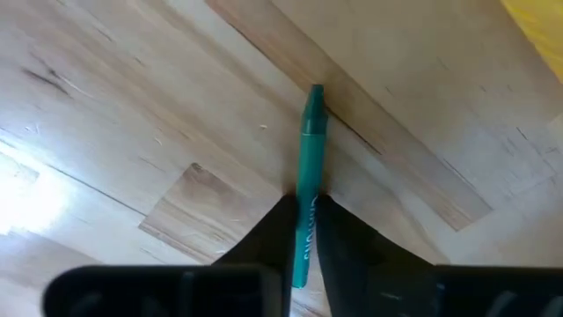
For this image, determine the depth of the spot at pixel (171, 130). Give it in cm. 9.1
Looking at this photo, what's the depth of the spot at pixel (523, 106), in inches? 3.3
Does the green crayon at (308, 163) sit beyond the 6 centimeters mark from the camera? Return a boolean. True
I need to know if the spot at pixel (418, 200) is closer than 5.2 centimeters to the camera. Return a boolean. False
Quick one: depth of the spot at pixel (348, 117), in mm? 87
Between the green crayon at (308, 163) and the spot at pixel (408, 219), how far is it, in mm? 49
